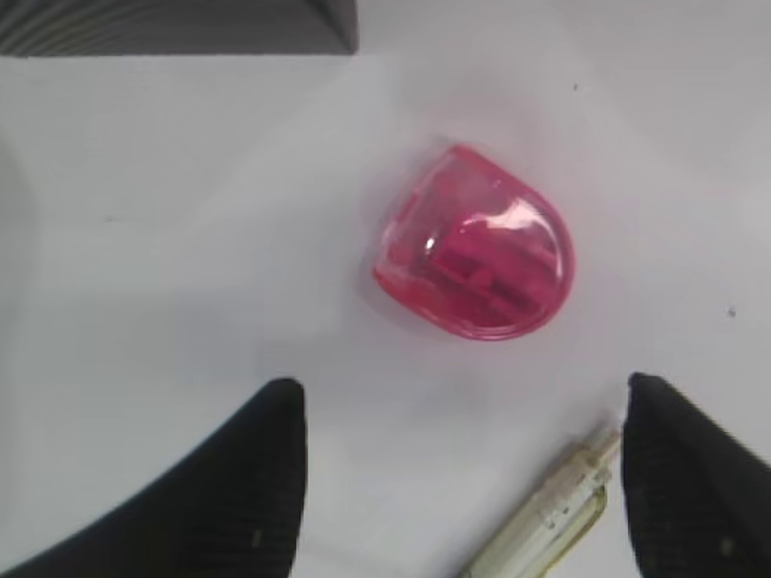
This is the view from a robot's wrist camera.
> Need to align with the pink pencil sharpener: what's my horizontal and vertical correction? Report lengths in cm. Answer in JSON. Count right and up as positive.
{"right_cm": 0.2, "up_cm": 1.7}
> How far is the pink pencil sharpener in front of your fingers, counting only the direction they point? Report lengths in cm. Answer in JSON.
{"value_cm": 4.1}
